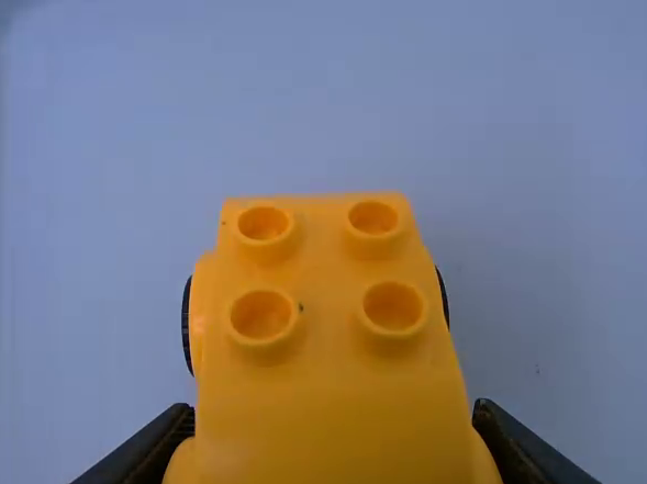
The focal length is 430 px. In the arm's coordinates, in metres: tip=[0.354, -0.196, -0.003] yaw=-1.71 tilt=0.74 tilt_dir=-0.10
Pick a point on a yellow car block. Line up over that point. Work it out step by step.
Yellow car block: pixel (327, 330)
Going straight down, the gripper lands at: (331, 426)
Offset right in the picture ≈ 0.001 m
Offset up in the picture ≈ 0.016 m
Picture right, in the arm's axes = (cos(yaw), sin(yaw)) = (cos(-1.71), sin(-1.71)) = (-0.139, -0.990)
Picture up, in the arm's axes = (-sin(yaw), cos(yaw)) = (0.990, -0.139)
Move = offset right * picture right + offset up * picture up = 0.001 * (-0.139, -0.990) + 0.016 * (0.990, -0.139) = (0.016, -0.003) m
New position = tip + move = (0.354, -0.196) + (0.016, -0.003) = (0.370, -0.199) m
Length of the move = sqrt(0.016^2 + (-0.003)^2) = 0.016 m
Lined up already (within 0.02 m)? 0.016 < 0.02, so yes
